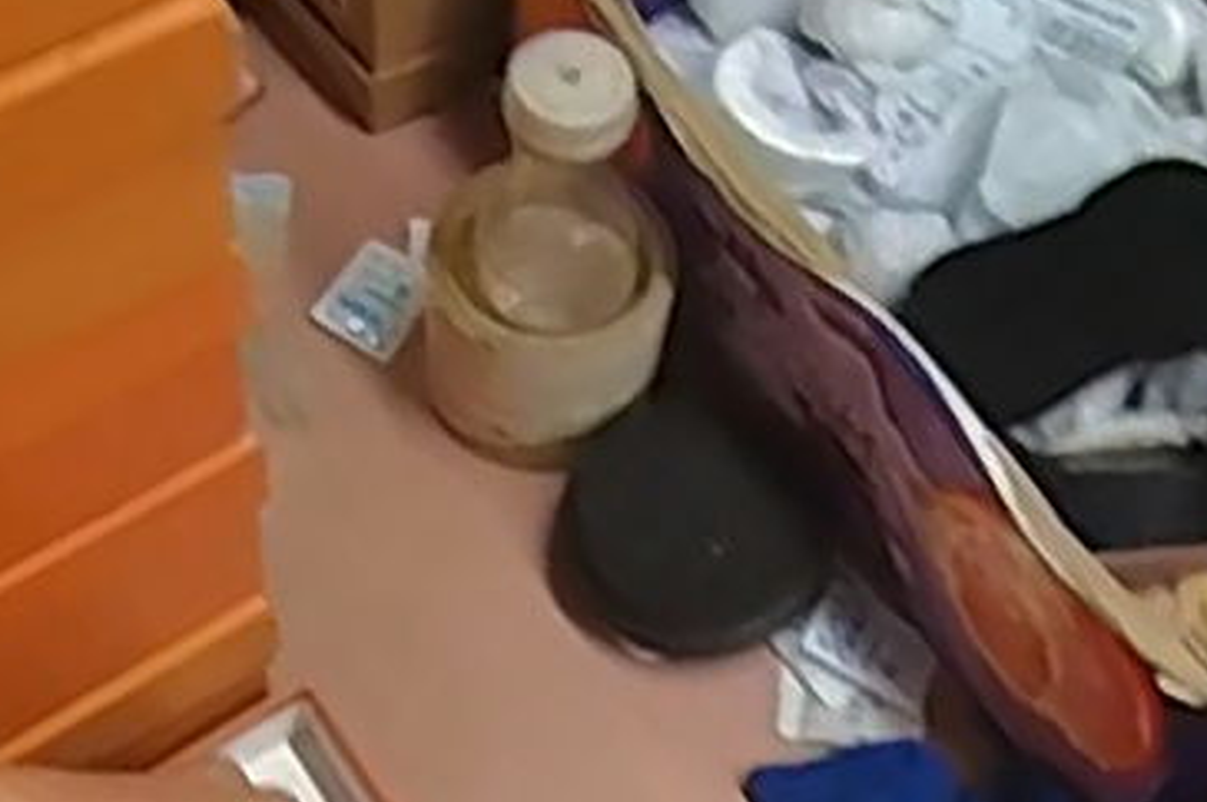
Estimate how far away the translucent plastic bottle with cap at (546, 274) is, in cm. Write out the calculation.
Edges: (568, 28), (535, 468)
Physical size ≈ 15.2 cm
Size in the image = √((568 − 535)² + (468 − 28)²) = 441 px
Focal length ≈ 2020 px
Distance from the camera = focal length × physical size ÷ size in the image = 2020 × 15.2 ÷ 441 = 69.6 cm
